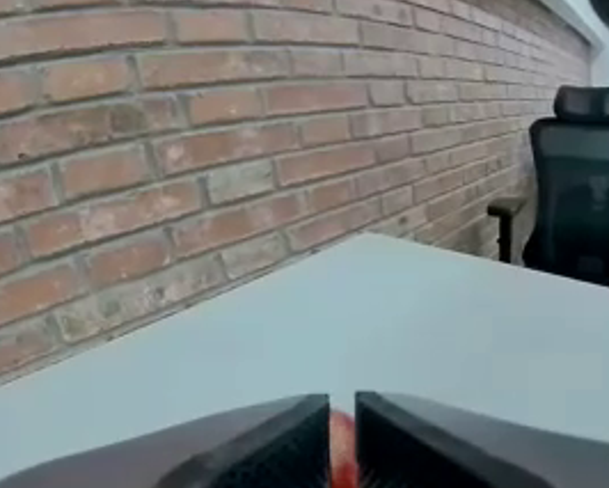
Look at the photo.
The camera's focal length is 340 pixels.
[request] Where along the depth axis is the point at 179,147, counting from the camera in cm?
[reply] 45
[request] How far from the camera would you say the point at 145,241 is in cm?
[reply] 44
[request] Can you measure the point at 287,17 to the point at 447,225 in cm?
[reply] 65
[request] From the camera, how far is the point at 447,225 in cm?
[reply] 88
